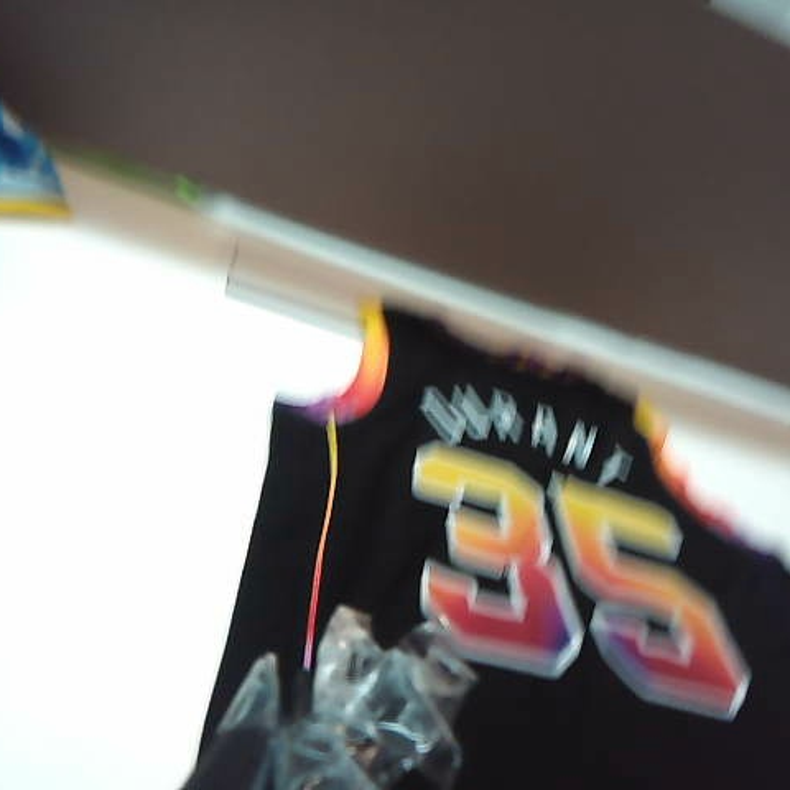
| distance from fingertips to the jersey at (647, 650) | 426 millimetres |
